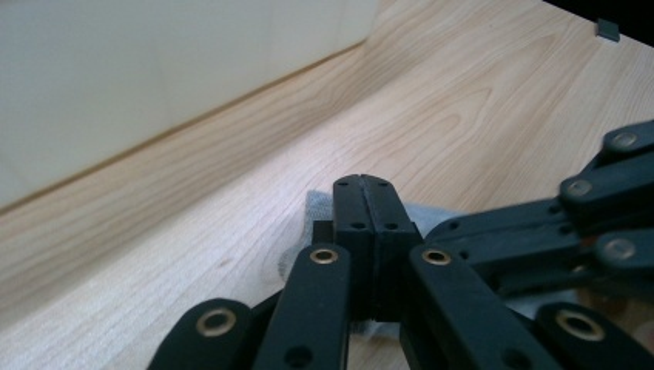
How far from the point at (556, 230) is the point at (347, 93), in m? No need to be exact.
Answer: Around 0.14 m
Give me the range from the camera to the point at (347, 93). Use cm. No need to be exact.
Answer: Around 20 cm
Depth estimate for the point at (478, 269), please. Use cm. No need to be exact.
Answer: Around 8 cm
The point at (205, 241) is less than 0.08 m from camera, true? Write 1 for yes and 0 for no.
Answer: 0
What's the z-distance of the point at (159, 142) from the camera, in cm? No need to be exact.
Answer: Around 15 cm
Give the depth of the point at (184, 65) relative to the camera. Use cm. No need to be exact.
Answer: Around 14 cm
